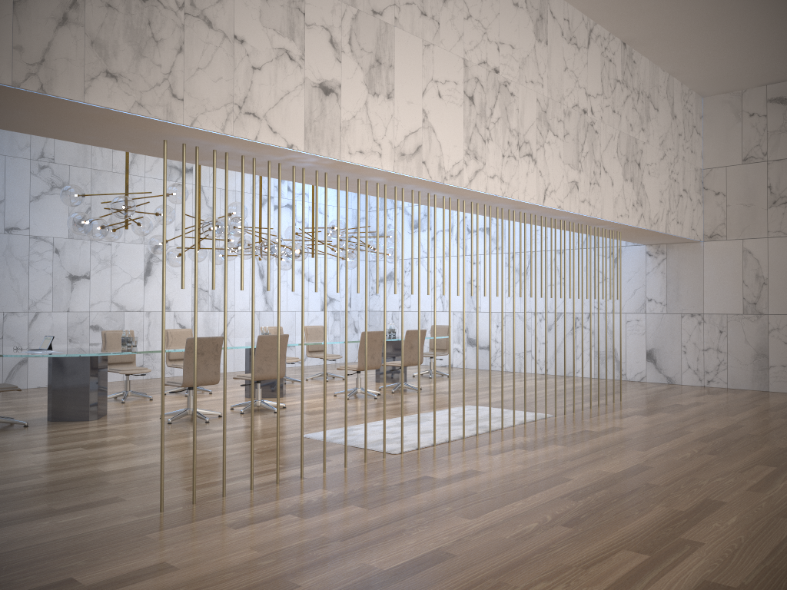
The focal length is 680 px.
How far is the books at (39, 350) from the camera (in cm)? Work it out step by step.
Edges: (27, 350), (51, 350)
Real span ~ 26.6 cm
Span in the image = 51 - 27 = 24 px
Distance from the camera = focal length * real span / span in the image = 680 * 26.6 / 24 = 753.7 cm
